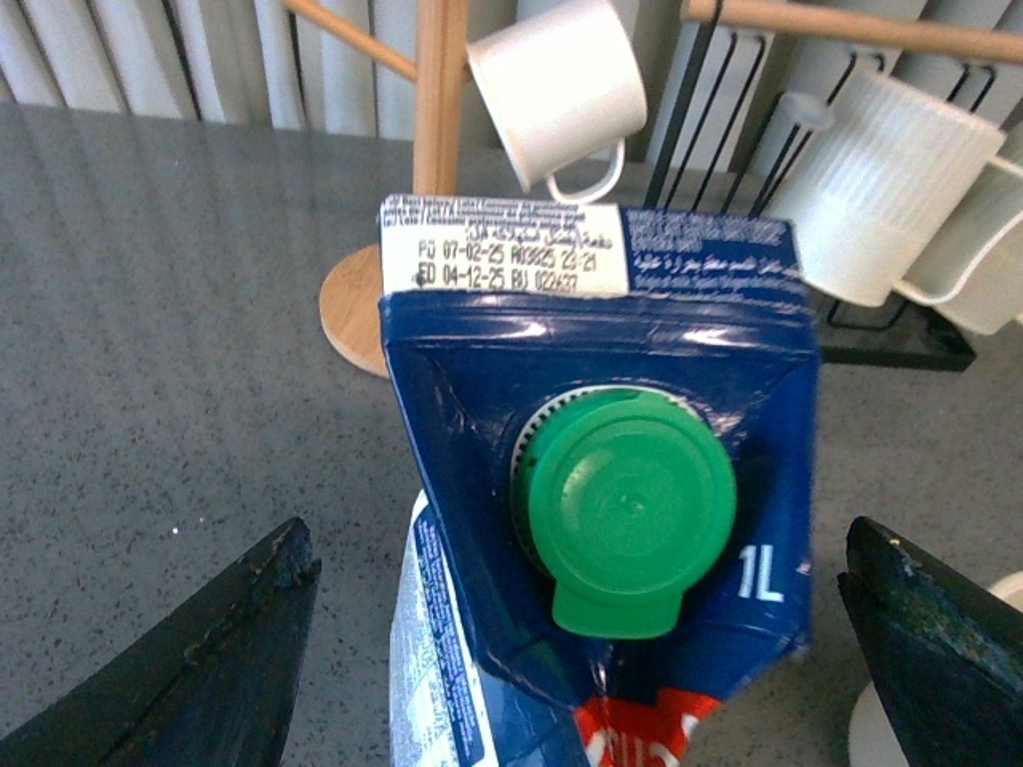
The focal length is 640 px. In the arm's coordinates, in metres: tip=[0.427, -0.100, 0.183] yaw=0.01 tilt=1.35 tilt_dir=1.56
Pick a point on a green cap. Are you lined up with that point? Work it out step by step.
Green cap: pixel (625, 504)
Going straight down, the gripper lands at: (567, 527)
Gap right in the image ≈ 0.003 m
Gap up in the image ≈ -0.010 m (as if seen from straight overhead; perspective puts the point's pixel above the landing spot)
Image right, in the arm's axes = (cos(yaw), sin(yaw)) = (cos(0.01), sin(0.01)) = (1.000, 0.010)
Image up, in the arm's axes = (-sin(yaw), cos(yaw)) = (-0.010, 1.000)
Move = gap right · image right + gap up · image up = 0.003 · (1.000, 0.010) + (-0.010) · (-0.010, 1.000) = (0.003, -0.010) m
New position = tip + move = (0.427, -0.100) + (0.003, -0.010) = (0.430, -0.110) m
Length of the move = √(0.003² + (-0.010)²) = 0.010 m
Lined up (within 0.02 m)? 0.010 < 0.02, so yes
